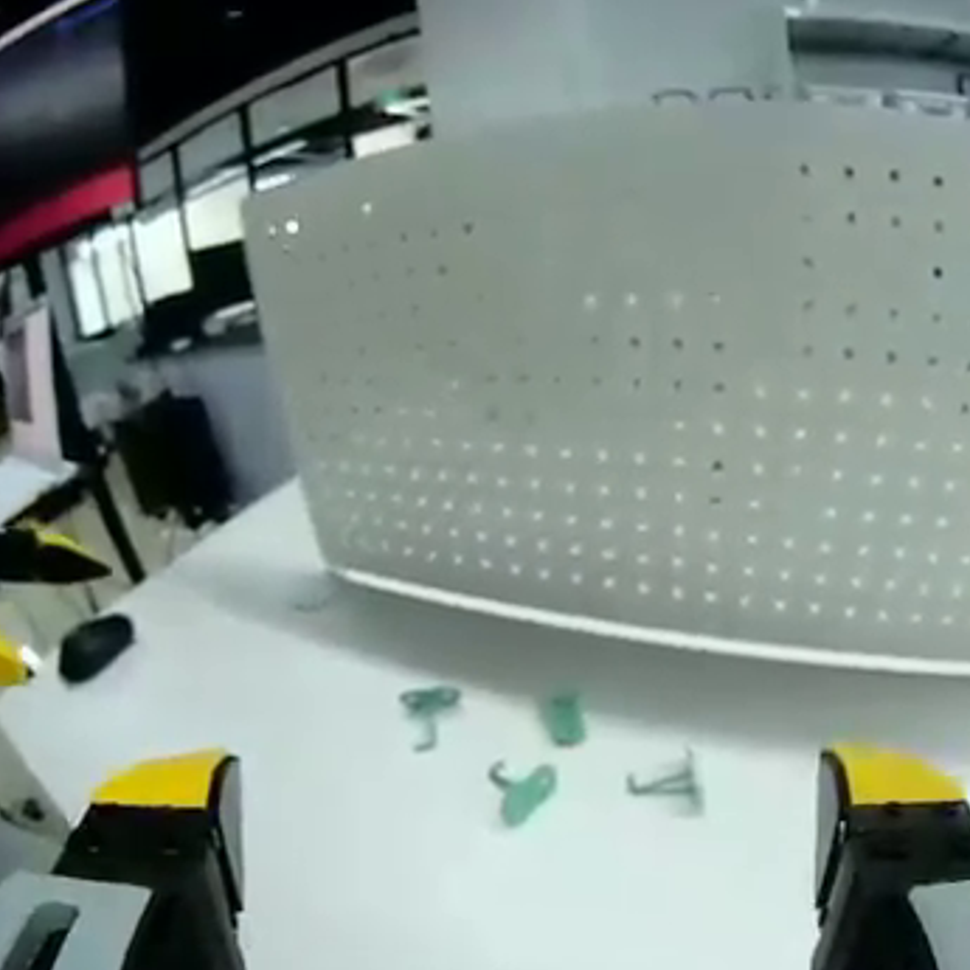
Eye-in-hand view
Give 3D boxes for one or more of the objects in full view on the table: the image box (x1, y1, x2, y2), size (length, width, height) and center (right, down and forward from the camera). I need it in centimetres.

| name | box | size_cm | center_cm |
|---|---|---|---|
| green plastic hook | [489, 762, 557, 829] | [3.7, 2.4, 1.7] | [2.3, 18.5, 31.7] |

